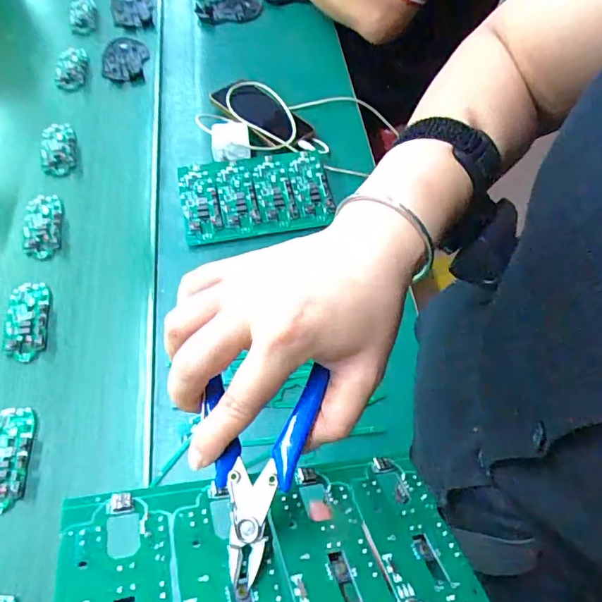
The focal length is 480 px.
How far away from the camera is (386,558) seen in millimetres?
236

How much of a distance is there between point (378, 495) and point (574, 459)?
0.370 ft

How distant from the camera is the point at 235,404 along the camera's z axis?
0.215 m

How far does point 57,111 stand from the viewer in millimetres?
686

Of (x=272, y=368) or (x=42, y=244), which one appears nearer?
(x=272, y=368)

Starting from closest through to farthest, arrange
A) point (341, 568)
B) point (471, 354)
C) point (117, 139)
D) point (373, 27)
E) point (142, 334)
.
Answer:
point (341, 568)
point (471, 354)
point (142, 334)
point (117, 139)
point (373, 27)

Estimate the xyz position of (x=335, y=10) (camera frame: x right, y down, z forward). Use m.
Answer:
(0.054, -0.461, 0.760)

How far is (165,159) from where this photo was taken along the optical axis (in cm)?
65.9

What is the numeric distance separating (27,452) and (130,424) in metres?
0.098

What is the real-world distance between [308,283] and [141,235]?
1.448 ft

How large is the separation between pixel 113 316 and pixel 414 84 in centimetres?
75.0

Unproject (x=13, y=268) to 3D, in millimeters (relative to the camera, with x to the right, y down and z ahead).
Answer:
(-346, -39, 574)

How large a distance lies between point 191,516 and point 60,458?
30.0cm

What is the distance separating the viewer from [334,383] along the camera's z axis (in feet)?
0.763

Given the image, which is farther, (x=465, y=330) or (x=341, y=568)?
(x=465, y=330)

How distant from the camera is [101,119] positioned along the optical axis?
0.677m

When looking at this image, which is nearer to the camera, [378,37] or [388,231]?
[388,231]

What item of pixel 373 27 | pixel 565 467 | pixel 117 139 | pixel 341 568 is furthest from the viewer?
pixel 373 27

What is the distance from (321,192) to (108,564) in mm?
498

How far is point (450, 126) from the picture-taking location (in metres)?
0.286

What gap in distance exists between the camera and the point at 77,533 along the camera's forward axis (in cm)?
21.5

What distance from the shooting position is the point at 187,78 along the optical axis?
721mm

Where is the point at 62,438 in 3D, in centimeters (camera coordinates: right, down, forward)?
(-23.8, 13.7, 47.6)
